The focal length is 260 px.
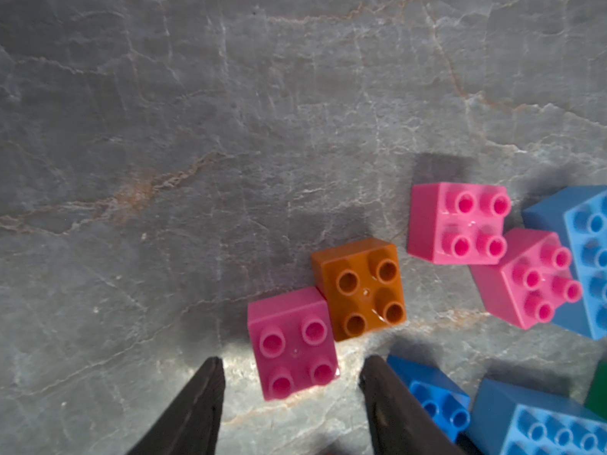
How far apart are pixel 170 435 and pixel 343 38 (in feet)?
0.47

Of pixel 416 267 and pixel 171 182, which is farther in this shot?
pixel 416 267

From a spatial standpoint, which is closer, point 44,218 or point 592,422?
point 44,218

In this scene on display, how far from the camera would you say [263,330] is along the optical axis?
9.4cm

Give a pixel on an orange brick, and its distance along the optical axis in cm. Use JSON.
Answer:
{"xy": [359, 288], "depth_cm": 10.5}

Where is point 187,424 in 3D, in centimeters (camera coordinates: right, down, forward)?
(-3.0, 4.8, 6.6)

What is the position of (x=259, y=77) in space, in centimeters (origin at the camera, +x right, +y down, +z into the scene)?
(-1.9, -5.9, 10.7)

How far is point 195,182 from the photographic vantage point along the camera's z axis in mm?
106

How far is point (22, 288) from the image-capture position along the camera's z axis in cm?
9.6

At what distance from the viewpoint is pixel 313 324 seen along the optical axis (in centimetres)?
9.9

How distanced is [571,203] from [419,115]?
81mm

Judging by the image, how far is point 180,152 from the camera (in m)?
0.10

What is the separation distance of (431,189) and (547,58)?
96 millimetres

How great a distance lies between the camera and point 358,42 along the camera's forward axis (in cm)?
11.5

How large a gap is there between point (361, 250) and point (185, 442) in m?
0.08

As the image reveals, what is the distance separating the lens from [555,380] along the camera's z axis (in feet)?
0.52

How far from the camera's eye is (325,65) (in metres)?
0.11

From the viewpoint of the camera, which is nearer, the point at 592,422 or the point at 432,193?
the point at 432,193

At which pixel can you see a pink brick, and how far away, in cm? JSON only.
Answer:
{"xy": [292, 340], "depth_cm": 9.7}
